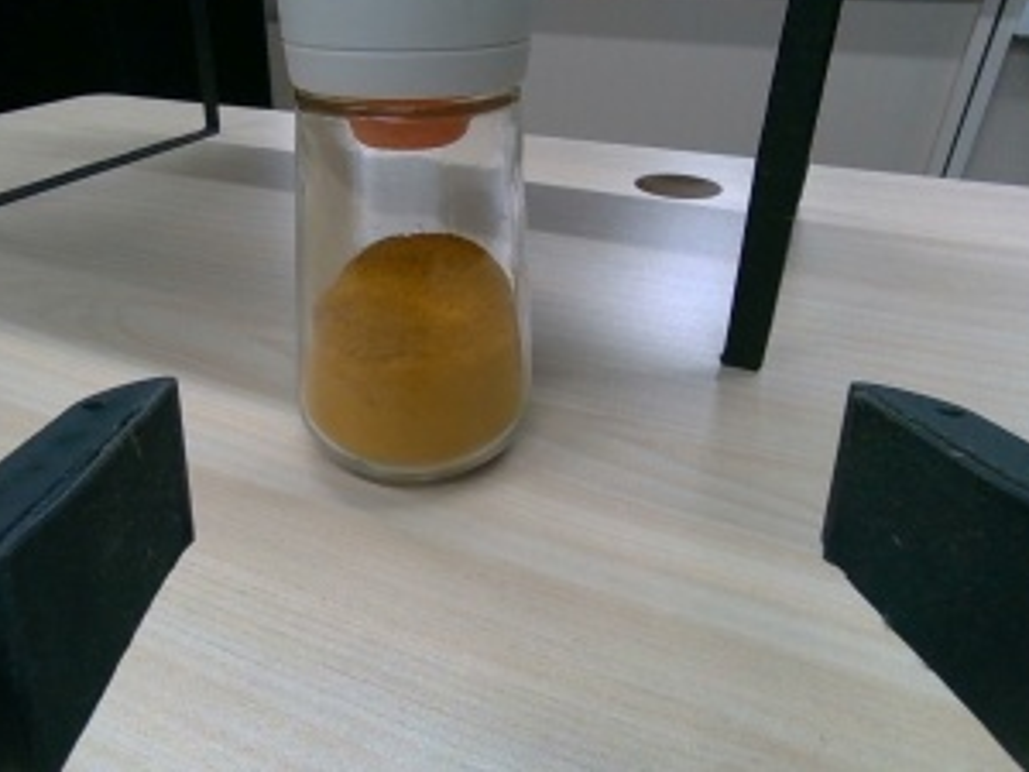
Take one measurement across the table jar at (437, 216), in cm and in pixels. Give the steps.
Physical size ≈ 6.5 cm
Opposite edges: (296, 216), (523, 216)
Apparent size = 523 - 296 = 227 px
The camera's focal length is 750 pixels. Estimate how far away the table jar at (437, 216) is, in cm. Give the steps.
Depth = focal length * physical size / apparent size = 750 * 6.5 / 227 = 21.5 cm
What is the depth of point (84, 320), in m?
0.332
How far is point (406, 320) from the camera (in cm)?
20.8
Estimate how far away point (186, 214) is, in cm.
45.0
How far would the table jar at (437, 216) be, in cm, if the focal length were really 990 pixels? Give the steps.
Depth = focal length * physical size / apparent size = 990 * 6.5 / 227 = 28.3 cm
